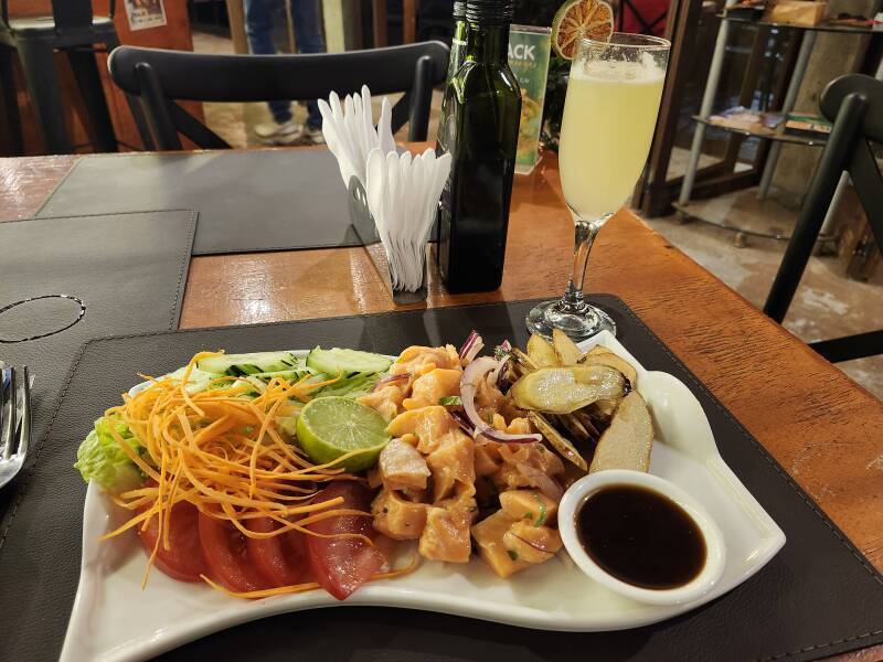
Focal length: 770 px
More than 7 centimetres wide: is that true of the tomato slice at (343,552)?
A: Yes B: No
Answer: B
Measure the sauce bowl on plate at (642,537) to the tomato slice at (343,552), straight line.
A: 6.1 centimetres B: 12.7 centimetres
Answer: B
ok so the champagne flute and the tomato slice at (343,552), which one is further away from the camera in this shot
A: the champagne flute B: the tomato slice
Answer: A
